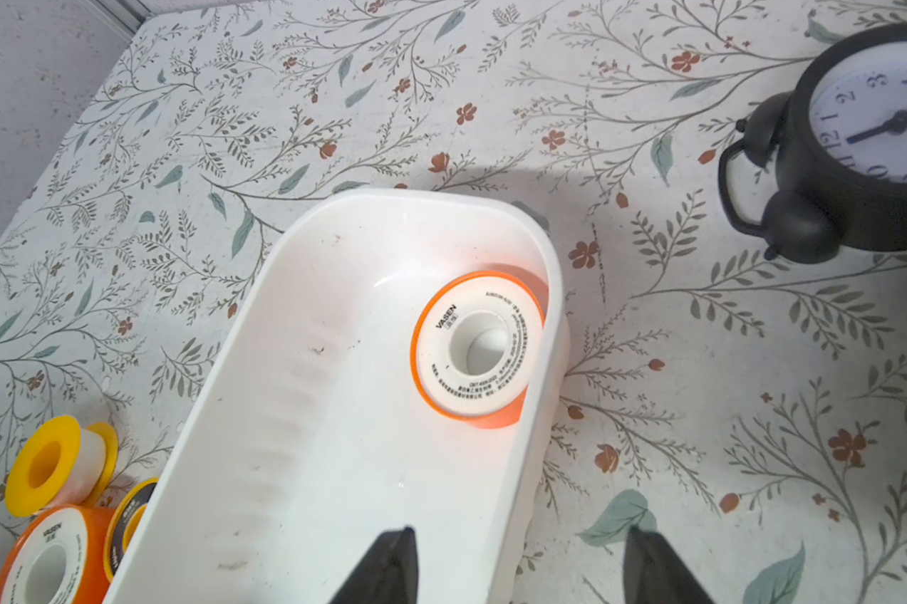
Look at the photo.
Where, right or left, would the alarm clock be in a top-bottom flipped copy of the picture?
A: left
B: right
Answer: B
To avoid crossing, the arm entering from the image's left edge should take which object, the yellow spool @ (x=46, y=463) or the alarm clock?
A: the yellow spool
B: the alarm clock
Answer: A
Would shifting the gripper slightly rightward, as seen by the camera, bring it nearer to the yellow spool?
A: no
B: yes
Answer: A
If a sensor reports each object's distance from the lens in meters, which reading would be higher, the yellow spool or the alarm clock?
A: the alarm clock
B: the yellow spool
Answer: B
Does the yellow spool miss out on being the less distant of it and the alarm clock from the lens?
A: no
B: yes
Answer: B
